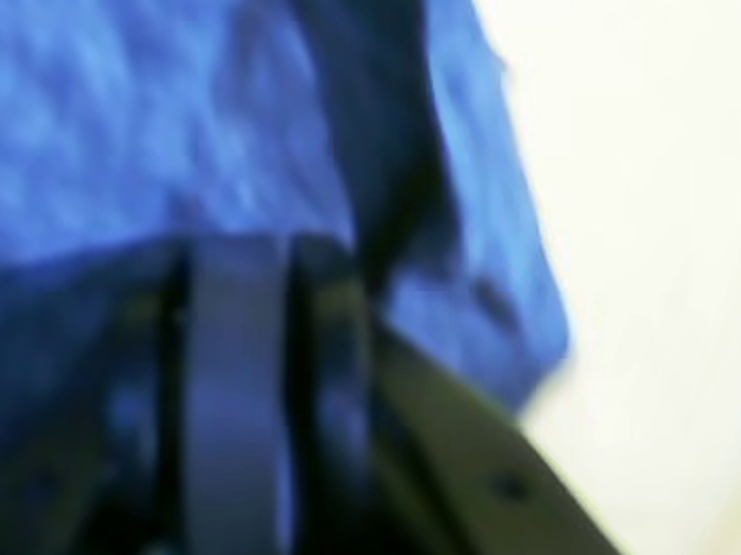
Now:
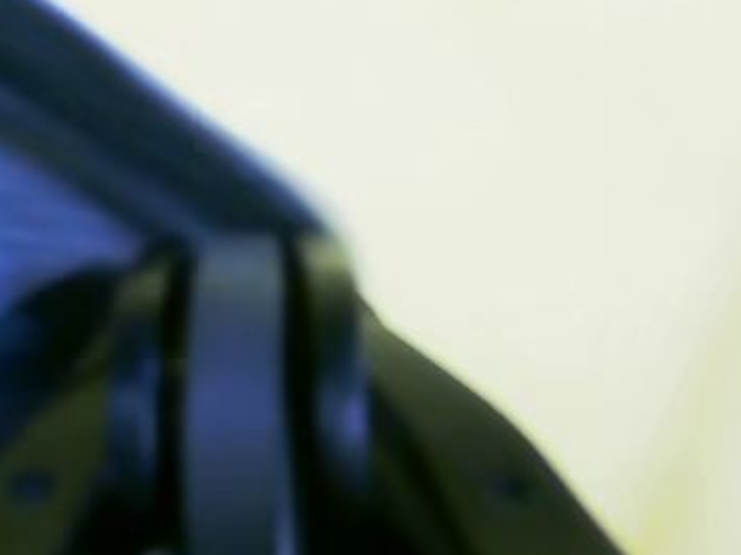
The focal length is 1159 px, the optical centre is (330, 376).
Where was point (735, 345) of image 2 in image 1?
out of view
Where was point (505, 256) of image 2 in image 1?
out of view
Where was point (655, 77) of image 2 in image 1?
out of view
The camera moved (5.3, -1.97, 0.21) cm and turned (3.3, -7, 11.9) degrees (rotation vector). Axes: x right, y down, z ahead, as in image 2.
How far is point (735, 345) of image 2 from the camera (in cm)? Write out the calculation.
Same point in image 1: out of view, so can't triangulate
Depth ≈ 18.4 cm
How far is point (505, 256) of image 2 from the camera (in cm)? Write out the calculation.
Same point in image 1: out of view, so can't triangulate
Depth ≈ 16.4 cm
